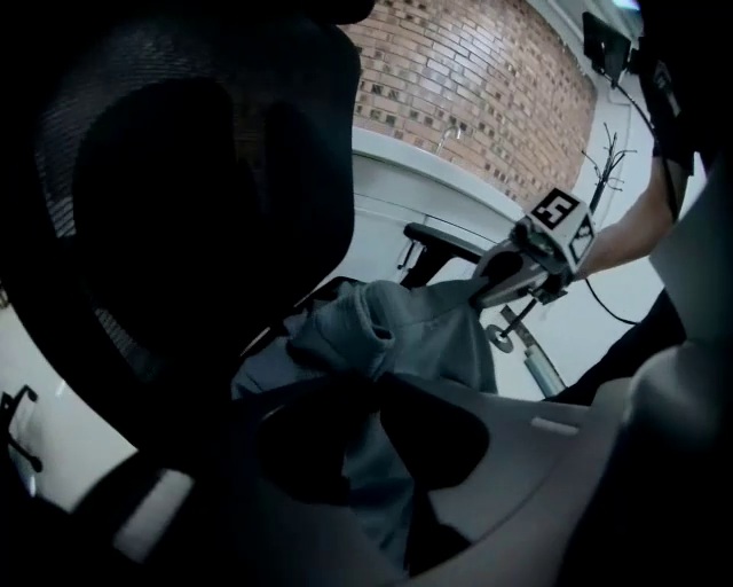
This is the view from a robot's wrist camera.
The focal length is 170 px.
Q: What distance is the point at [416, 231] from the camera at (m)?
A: Approximately 0.343 meters
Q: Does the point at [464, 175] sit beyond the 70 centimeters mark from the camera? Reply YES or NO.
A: NO
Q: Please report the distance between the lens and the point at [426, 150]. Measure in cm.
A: Approximately 66.1 centimeters
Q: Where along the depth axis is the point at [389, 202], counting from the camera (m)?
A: Approximately 0.423 meters
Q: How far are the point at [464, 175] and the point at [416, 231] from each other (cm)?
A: Approximately 19.9 centimeters
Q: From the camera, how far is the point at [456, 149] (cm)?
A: Approximately 65.7 centimeters
